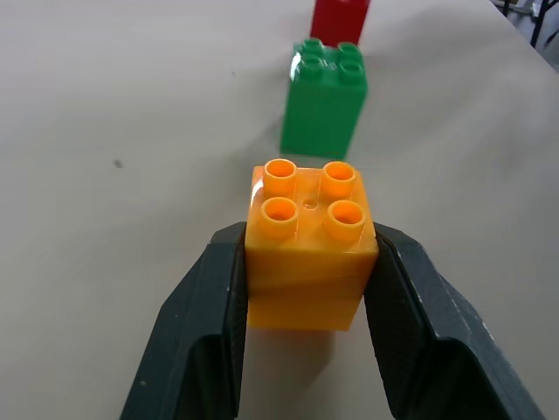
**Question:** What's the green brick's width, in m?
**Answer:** 0.033

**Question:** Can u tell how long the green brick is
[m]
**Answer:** 0.050

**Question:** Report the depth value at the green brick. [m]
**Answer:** 0.149

